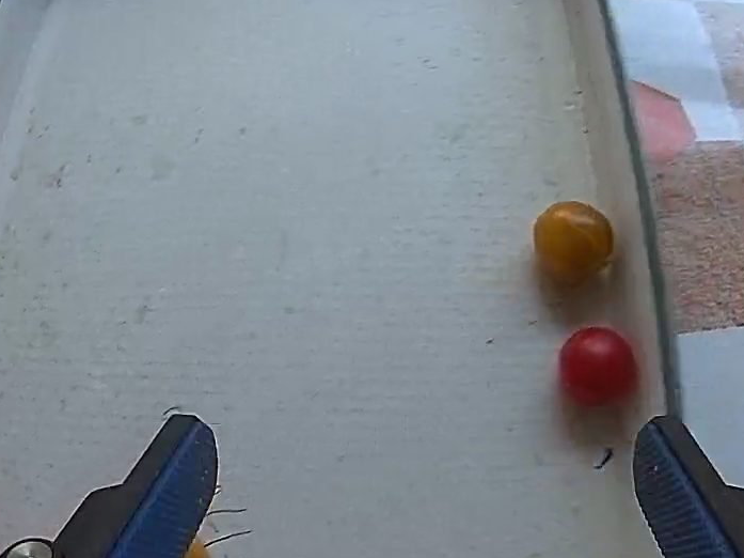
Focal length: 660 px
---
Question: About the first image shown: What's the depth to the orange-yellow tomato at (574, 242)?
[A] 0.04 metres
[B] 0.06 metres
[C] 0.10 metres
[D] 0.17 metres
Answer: D

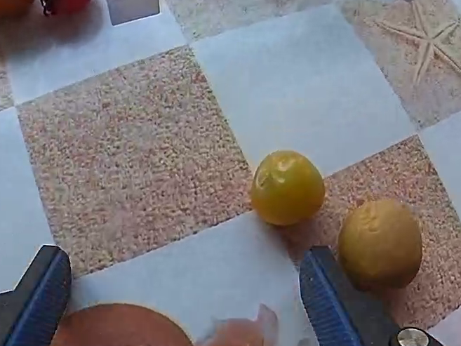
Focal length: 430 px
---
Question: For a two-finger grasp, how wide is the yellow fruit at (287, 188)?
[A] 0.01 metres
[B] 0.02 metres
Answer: B

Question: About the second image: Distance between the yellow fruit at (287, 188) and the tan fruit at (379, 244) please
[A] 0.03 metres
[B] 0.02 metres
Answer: A

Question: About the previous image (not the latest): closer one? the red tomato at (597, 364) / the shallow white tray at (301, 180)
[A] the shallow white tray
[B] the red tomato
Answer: B

